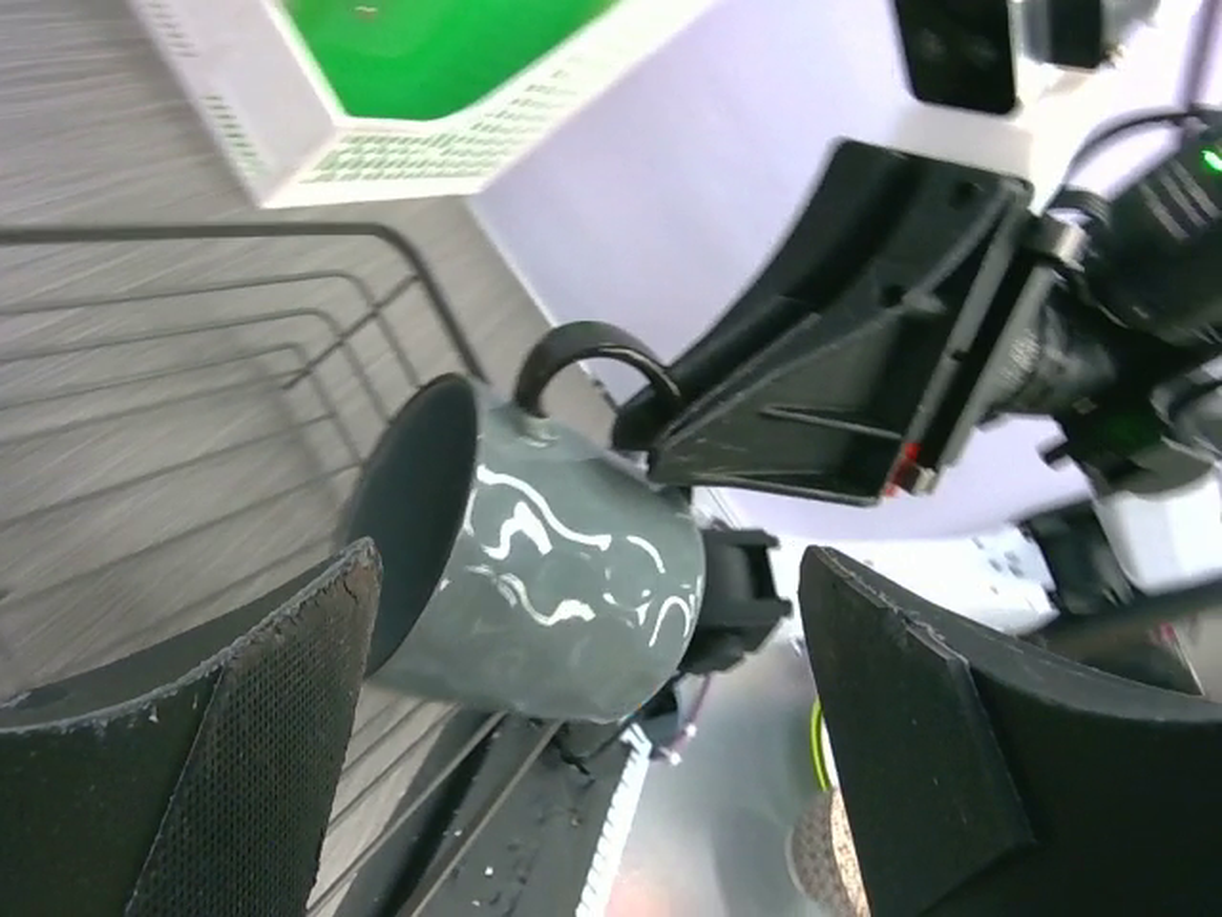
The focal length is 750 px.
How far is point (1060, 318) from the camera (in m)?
0.26
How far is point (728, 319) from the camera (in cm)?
22.5
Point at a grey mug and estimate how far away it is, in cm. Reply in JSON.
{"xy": [545, 574], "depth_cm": 18.7}
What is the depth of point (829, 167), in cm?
23.5
